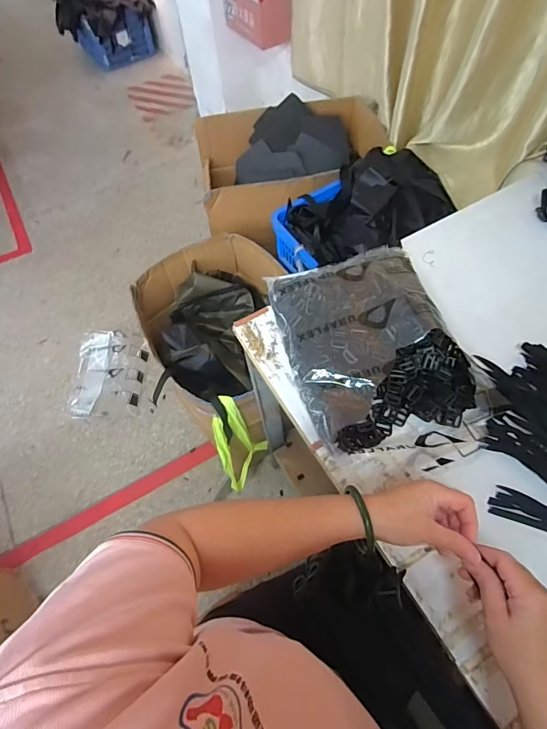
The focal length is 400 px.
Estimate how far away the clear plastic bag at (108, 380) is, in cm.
147.9
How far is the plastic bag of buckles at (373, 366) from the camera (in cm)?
63.6
